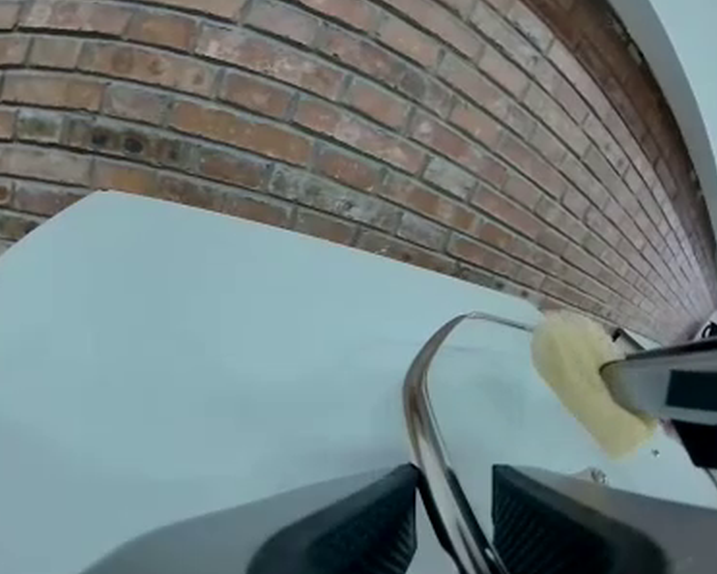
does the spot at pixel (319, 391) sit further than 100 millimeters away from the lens Yes.
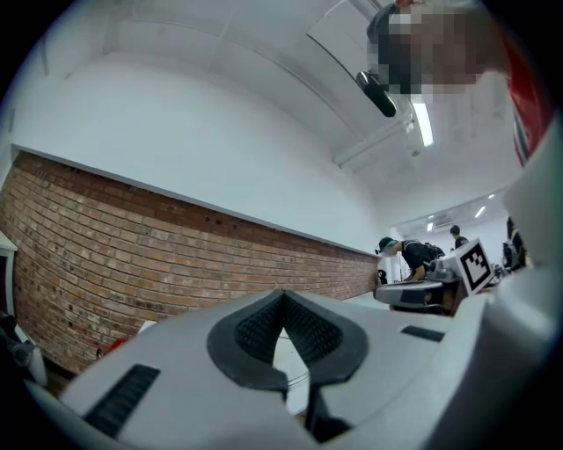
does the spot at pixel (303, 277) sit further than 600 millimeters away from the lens Yes.
